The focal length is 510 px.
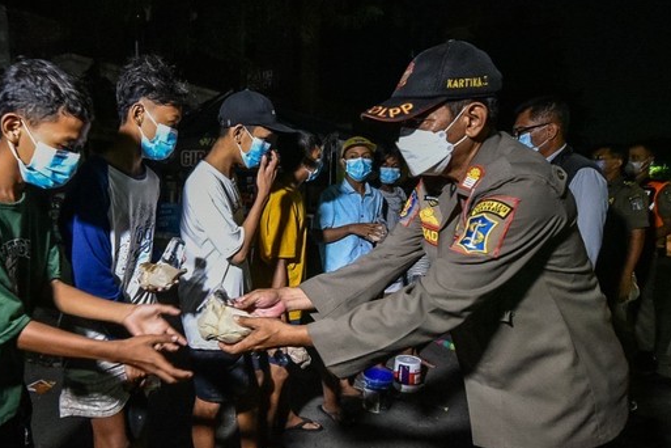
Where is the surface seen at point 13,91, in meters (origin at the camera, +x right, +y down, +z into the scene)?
(-1.09, -0.45, 1.63)

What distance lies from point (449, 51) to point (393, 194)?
371cm

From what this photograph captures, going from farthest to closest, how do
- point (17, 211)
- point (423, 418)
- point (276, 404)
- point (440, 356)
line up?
point (440, 356), point (423, 418), point (276, 404), point (17, 211)

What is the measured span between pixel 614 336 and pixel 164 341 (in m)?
1.59

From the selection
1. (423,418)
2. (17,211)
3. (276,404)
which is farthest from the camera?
(423,418)

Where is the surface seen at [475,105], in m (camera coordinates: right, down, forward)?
(0.48, -0.41, 1.94)

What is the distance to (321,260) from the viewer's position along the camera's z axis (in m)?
4.75

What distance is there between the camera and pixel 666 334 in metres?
7.17

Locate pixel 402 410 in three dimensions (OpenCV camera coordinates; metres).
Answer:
(0.53, 1.56, 4.26)

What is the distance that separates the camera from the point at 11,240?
62.5 inches

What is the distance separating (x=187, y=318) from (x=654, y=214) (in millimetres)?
5313

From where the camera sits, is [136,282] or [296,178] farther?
[296,178]

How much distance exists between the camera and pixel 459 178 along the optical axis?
2050 millimetres

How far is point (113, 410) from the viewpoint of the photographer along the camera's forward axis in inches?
80.5

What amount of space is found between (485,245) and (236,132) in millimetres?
1605

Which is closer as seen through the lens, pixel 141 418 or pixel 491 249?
pixel 491 249

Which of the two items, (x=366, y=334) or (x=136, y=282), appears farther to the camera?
(x=136, y=282)

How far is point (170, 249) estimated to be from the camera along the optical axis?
259 cm

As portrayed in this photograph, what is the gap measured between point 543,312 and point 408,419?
265cm

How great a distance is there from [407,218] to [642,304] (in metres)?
4.43

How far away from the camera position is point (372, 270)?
2356mm

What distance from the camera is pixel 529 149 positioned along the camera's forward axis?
192cm

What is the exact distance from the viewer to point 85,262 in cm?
206
